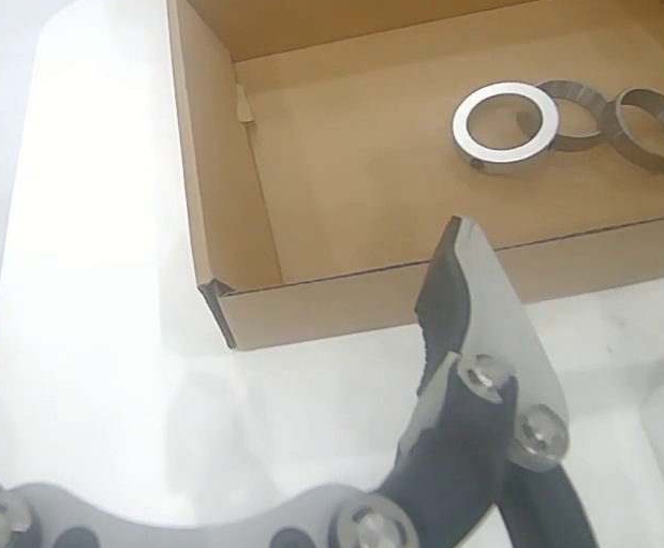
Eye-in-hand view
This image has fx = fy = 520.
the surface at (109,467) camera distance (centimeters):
22.6
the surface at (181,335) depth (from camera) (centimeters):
25.7
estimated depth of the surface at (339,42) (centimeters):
35.0
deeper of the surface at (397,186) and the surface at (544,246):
surface at (397,186)
